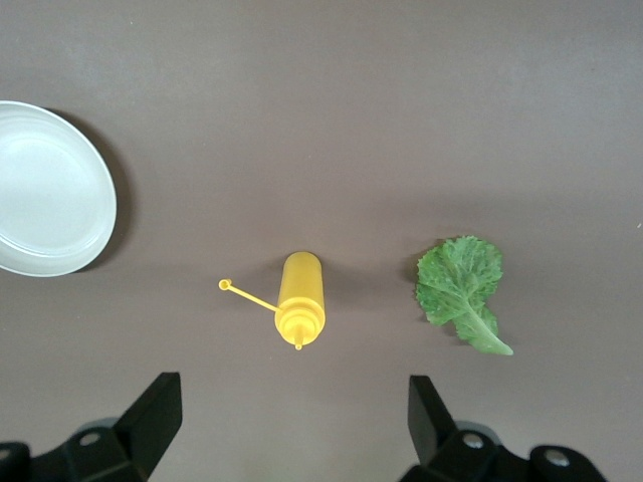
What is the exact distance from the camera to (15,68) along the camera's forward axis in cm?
41.8

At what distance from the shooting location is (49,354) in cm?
52.3

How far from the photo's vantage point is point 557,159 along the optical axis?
46.1 centimetres

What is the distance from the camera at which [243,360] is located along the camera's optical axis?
53.3cm

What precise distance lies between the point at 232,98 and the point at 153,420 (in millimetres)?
380

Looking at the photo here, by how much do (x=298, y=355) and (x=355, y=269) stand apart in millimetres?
147

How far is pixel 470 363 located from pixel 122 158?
524 mm

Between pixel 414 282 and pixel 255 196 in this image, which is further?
pixel 414 282

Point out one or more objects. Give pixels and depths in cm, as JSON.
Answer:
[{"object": "yellow squeeze bottle", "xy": [301, 306], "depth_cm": 35.5}, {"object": "green lettuce leaf", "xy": [460, 285], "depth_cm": 48.2}]

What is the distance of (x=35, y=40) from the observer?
0.41m

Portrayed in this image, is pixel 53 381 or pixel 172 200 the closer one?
pixel 172 200

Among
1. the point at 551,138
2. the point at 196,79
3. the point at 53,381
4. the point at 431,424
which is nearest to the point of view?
the point at 431,424

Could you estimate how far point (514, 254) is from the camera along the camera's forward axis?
497mm

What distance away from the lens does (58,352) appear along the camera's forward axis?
52.2 centimetres

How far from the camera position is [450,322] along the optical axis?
524 mm

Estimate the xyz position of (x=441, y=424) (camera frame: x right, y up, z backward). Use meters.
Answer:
(0.035, -0.054, -0.114)

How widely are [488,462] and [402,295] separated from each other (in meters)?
0.42

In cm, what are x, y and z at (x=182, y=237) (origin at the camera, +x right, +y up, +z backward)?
(-17.5, 0.6, -47.9)
